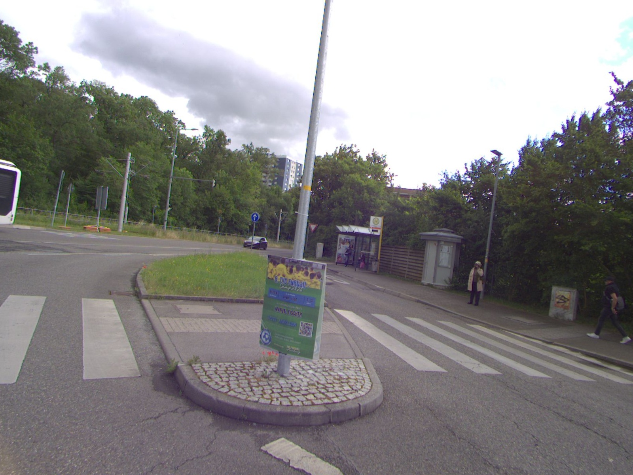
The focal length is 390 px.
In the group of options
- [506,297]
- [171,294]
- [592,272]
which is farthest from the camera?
[506,297]

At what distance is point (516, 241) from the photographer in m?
17.1

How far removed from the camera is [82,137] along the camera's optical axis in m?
61.2

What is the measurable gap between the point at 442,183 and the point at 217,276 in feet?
49.0

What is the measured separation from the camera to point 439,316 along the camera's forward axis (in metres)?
11.6

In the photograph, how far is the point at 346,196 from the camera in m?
32.0

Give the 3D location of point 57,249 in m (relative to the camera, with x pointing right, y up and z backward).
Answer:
(-9.24, -0.44, -14.48)

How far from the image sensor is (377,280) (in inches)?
753

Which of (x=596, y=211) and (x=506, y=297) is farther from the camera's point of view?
(x=506, y=297)

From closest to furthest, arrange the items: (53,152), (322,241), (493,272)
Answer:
(493,272), (322,241), (53,152)

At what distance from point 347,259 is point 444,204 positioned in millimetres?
9637

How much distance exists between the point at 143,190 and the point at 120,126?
53.9 ft

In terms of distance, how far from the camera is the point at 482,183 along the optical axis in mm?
19521

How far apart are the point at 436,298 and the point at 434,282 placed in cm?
355

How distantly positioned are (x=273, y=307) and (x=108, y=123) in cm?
8647

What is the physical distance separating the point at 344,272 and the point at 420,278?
4.26 meters

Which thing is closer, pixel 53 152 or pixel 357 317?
pixel 357 317

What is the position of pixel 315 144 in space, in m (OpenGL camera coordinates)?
(-0.01, 0.95, -4.17)

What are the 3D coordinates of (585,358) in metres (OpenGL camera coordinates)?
(6.02, -2.61, -8.37)

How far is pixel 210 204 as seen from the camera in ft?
259

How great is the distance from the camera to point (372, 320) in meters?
9.06

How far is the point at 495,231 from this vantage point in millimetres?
18991
